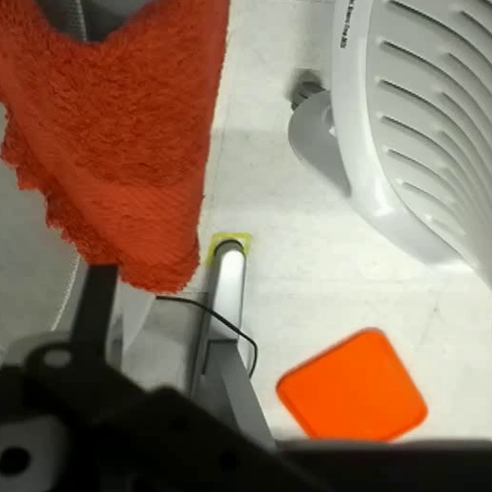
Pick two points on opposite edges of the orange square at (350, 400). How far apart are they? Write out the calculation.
Physical size ≈ 29.5 cm
Edge pixels: (303, 427), (405, 369)
Size in pixels = √((405 − 303)² + (427 − 369)²) = 117 px
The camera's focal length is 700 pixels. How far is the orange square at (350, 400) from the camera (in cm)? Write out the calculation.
Distance from the camera = focal length × physical size / size in pixels = 700 × 29.5 / 117 = 176.5 cm
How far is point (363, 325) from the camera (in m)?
1.665
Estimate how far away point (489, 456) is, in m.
0.093
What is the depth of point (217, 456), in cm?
8.3
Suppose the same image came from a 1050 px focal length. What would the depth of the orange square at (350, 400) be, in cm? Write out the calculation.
Distance from the camera = focal length × physical size / size in pixels = 1050 × 29.5 / 117 = 264.7 cm
